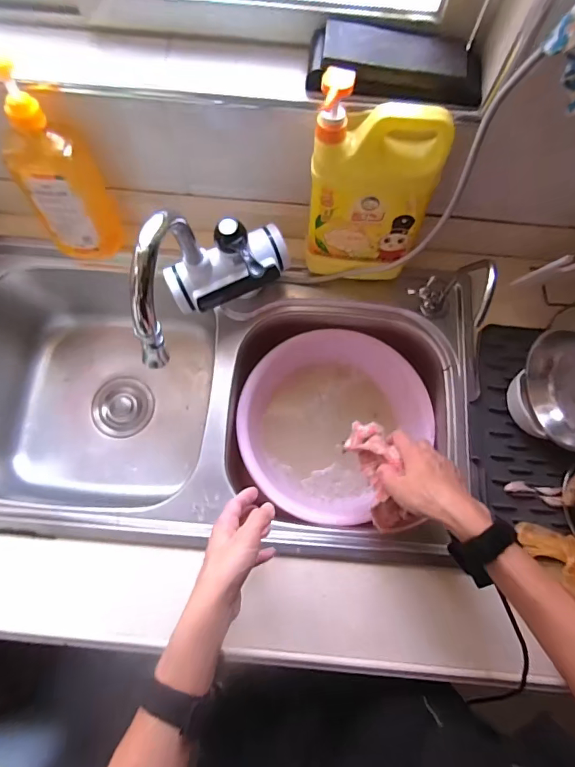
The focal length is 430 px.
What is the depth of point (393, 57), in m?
0.440
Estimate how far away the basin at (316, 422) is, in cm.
72.1
